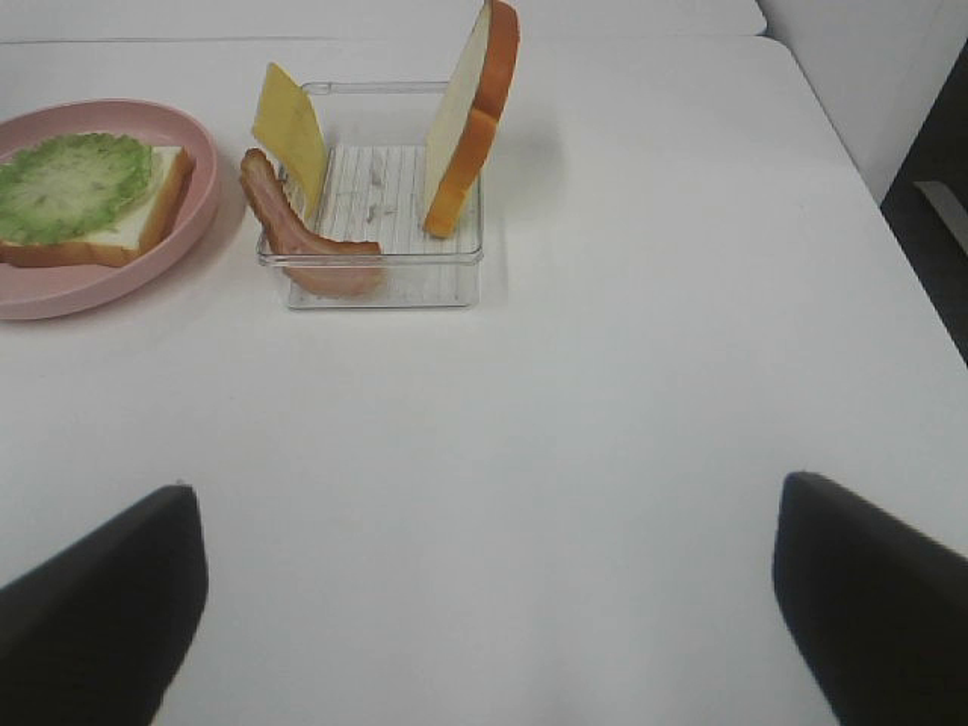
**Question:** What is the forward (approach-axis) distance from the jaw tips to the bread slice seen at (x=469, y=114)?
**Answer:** 358mm.

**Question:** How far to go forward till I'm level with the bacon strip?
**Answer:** 347mm.

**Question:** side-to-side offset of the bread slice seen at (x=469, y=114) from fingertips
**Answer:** Left: 1mm.

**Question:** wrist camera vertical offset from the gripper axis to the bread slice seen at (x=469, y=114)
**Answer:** Up: 36mm.

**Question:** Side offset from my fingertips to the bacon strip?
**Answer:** Left: 110mm.

